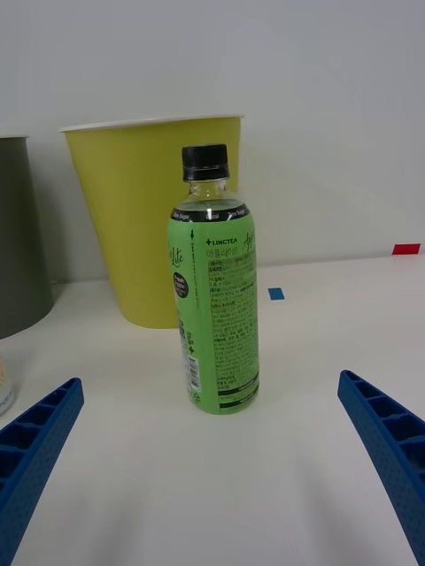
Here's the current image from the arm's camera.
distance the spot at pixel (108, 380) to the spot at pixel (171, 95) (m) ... 0.380
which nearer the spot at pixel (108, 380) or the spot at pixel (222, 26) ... spot at pixel (108, 380)
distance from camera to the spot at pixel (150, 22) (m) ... 0.436
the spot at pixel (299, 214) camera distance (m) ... 0.554
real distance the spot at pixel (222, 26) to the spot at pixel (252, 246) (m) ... 0.364
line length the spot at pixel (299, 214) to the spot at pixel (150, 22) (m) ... 0.332
